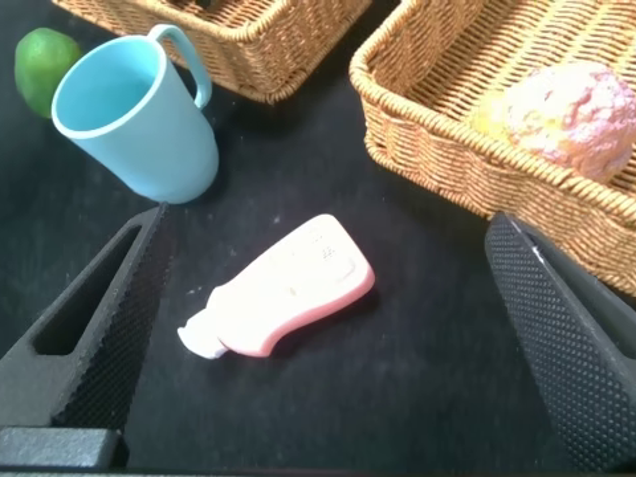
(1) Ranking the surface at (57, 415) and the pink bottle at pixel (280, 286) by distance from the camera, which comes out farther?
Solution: The pink bottle at pixel (280, 286)
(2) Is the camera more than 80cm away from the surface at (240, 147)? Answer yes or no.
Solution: No
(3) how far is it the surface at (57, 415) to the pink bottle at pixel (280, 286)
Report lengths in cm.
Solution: About 17.5cm
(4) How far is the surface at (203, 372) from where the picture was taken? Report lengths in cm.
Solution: About 25.7cm
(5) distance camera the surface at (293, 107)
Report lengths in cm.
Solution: About 33.7cm
